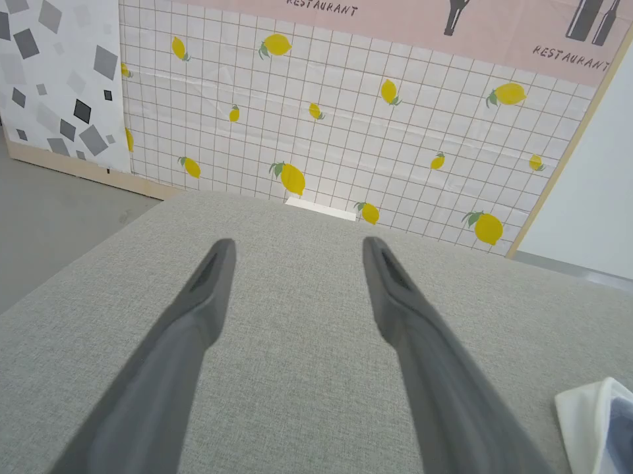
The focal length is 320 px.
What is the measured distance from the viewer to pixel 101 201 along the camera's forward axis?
1.070m

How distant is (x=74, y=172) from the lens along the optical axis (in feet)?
3.715

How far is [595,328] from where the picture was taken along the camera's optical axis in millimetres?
369

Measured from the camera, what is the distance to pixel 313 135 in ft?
3.040

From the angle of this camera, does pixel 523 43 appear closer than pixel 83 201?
Yes

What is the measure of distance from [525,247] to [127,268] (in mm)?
1282

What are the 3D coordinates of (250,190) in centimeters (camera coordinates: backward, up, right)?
(-103.5, 15.5, -21.8)

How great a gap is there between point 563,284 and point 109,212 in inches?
47.13

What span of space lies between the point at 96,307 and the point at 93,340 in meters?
0.039

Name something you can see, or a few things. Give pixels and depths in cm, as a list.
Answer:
- lemon-patterned wall panel (326, 118): 89.7 cm

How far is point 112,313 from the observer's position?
0.261m

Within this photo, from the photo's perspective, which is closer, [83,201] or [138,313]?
[138,313]

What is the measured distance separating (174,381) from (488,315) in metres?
0.352

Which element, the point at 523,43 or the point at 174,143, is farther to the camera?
the point at 174,143

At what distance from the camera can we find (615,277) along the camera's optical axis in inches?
47.50

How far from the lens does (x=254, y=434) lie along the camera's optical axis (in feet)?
0.666

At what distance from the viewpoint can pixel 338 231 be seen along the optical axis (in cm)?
45.1

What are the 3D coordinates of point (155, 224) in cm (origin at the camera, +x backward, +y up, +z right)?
(-40.0, 1.6, -21.0)
